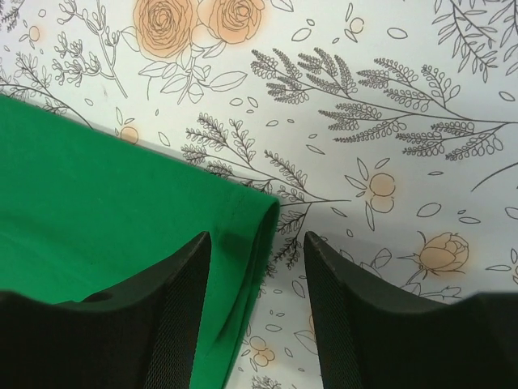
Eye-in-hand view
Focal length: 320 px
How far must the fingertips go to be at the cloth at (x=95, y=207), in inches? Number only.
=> 4.3
